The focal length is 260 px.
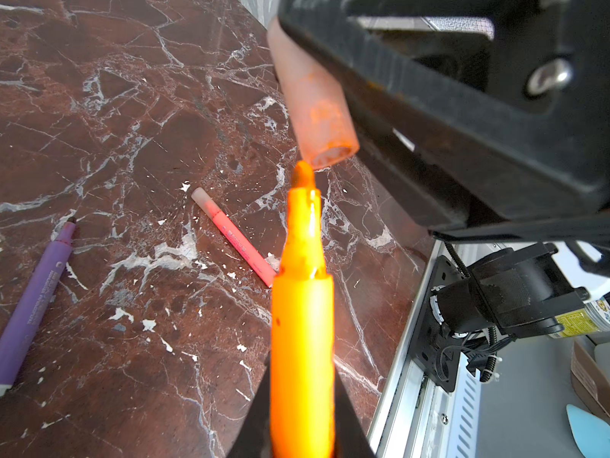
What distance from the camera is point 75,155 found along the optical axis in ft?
0.83

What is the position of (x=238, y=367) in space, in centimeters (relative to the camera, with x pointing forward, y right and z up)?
(23.2, -6.1, -11.7)

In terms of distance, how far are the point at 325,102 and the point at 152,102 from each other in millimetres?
353

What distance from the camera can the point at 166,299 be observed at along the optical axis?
23.1cm

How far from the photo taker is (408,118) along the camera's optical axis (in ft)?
0.20

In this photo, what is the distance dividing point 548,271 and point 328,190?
0.897 ft

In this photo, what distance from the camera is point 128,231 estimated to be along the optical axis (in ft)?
0.80

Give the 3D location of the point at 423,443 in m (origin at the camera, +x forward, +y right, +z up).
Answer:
(0.277, 0.127, -0.215)

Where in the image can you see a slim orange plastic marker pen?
(301, 316)

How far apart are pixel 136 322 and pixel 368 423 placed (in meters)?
0.24

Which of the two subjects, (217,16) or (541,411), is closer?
(541,411)

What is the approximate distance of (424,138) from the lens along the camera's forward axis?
2.46 inches

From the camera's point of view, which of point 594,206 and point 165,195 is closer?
point 594,206

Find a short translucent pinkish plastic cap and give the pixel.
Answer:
(313, 98)

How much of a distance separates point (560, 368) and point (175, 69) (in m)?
0.79

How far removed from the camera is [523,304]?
0.27 m

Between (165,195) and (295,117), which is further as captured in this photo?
(165,195)

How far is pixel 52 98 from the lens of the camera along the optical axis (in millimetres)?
270

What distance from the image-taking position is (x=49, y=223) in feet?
0.71
